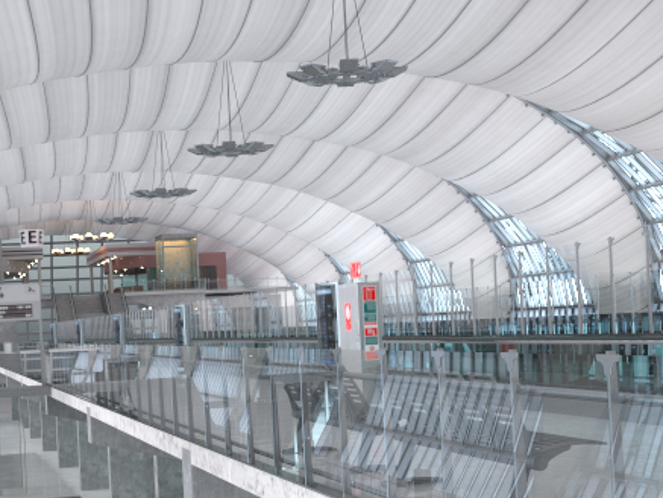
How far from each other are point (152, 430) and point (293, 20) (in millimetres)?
34368

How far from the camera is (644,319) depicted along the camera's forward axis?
17.6 metres

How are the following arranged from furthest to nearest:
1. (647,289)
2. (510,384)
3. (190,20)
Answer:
(190,20)
(647,289)
(510,384)

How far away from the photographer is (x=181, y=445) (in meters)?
15.4

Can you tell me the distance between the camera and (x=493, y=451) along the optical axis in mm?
6720

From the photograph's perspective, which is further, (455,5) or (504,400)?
(455,5)

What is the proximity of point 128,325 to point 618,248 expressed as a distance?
47.4 m

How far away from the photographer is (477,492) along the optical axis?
694 centimetres

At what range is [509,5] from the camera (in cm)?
5030

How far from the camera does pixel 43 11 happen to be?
149 ft

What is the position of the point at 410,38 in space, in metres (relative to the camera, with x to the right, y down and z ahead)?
(3.01, -8.04, 52.27)

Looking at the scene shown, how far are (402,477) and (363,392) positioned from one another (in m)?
0.84

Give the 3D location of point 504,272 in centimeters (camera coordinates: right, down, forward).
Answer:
(278, 39, 2177)

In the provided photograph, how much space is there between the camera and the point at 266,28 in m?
50.4

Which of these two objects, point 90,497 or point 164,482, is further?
point 90,497

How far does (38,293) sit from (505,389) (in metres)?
28.7

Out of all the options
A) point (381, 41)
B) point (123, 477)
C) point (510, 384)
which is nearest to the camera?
point (510, 384)

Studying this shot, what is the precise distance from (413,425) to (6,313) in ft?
89.7

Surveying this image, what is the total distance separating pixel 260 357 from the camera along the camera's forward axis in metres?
11.4

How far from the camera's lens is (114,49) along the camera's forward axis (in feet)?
162

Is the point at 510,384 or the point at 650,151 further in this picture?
the point at 650,151

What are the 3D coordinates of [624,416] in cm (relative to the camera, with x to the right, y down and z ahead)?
(118, 68, 545)

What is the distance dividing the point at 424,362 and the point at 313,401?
239 centimetres
